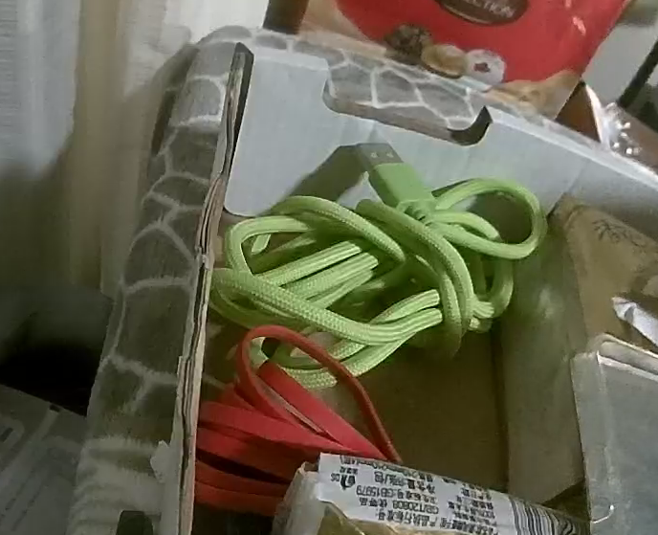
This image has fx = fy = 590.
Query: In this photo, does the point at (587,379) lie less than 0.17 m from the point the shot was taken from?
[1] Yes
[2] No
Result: 1
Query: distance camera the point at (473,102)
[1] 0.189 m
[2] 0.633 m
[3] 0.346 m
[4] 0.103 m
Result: 1
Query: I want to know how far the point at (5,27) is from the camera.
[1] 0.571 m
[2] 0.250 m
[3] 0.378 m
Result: 2
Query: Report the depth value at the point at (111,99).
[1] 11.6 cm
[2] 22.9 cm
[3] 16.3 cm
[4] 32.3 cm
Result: 4
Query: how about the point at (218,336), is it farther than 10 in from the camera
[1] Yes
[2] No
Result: 2
